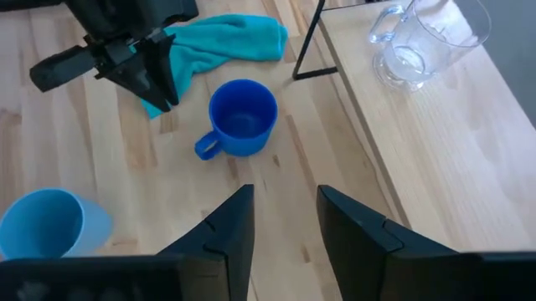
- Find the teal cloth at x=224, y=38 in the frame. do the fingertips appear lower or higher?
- lower
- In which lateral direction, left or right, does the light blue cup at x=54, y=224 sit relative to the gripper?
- left
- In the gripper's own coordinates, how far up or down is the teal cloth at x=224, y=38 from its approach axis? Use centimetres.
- up: 7.0 centimetres
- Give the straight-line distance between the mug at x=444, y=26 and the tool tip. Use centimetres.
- 30.2 centimetres
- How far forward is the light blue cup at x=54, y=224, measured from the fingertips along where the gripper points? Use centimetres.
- 17.7 centimetres
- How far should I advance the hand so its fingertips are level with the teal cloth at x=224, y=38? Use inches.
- 15.5 inches
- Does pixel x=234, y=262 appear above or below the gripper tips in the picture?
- below
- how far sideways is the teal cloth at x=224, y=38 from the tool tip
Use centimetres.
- left: 8.2 centimetres
